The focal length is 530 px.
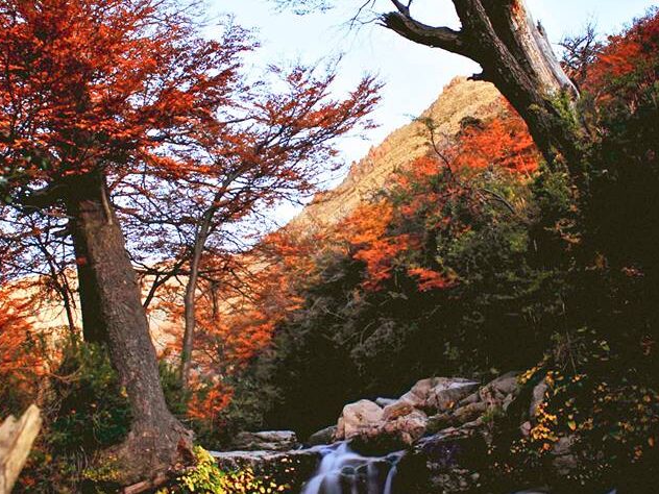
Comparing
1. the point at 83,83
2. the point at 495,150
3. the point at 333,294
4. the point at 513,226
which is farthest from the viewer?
the point at 333,294

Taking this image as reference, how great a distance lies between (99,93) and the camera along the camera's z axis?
667cm

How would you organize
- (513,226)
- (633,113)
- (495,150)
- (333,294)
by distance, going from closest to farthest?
(633,113) < (513,226) < (495,150) < (333,294)

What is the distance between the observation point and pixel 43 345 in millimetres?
7180

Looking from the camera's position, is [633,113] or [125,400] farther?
[125,400]

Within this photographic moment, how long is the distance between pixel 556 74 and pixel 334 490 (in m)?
6.68

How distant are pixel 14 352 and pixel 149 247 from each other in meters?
4.13

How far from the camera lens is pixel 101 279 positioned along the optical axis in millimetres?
7717

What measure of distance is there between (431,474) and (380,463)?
4.12 ft

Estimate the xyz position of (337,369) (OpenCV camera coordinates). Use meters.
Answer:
(0.22, 3.51, 15.24)

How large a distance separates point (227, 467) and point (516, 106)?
248 inches

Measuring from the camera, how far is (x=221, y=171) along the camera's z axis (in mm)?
9547

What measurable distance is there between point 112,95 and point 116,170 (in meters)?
1.83

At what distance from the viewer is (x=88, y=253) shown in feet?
25.7

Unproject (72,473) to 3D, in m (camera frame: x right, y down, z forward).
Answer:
(-3.18, 2.80, 6.56)

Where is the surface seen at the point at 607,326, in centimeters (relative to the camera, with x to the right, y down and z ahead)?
(196, 56, 375)

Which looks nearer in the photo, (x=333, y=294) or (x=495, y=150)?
(x=495, y=150)

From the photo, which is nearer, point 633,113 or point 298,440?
point 633,113

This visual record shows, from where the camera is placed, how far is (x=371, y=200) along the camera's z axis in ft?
56.1

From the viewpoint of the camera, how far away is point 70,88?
20.5 ft

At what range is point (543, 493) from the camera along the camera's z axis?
570cm

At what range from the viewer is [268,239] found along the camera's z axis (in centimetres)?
1064

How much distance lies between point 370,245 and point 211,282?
16.7ft
